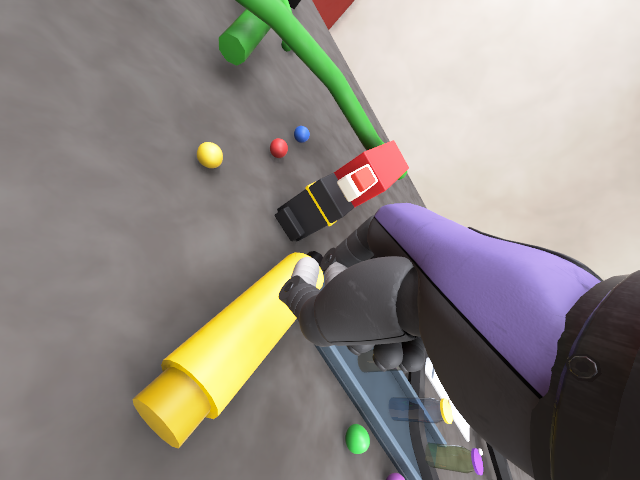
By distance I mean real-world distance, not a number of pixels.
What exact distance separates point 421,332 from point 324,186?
0.233 metres

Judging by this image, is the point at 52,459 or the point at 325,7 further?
the point at 325,7

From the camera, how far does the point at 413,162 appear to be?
2438 millimetres

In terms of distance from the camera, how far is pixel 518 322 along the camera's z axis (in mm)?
50

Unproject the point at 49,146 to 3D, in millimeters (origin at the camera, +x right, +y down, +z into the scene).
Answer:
(-194, -67, 186)

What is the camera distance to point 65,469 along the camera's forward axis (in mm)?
140

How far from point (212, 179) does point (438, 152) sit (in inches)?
96.52

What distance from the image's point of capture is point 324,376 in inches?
11.49

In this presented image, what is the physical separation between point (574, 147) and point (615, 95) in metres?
0.344

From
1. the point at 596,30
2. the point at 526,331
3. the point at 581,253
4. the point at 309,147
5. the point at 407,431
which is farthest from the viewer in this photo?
the point at 581,253

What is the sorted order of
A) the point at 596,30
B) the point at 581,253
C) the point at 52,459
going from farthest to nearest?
the point at 581,253, the point at 596,30, the point at 52,459

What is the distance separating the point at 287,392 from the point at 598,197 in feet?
9.020

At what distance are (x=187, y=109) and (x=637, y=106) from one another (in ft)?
8.880

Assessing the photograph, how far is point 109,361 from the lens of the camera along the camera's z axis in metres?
0.168

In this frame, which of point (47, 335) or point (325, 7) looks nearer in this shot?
point (47, 335)

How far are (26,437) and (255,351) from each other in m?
0.121

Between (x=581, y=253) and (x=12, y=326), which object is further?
(x=581, y=253)

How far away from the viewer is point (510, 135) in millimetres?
2032

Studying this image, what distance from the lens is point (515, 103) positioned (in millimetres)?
1944

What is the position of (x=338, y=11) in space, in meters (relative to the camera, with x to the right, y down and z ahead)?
(0.154, -1.907, 2.160)

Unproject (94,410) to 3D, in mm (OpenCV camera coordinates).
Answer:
(-135, 102, 155)

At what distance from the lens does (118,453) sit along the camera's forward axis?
0.512 feet

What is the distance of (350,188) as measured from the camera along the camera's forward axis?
0.755 feet
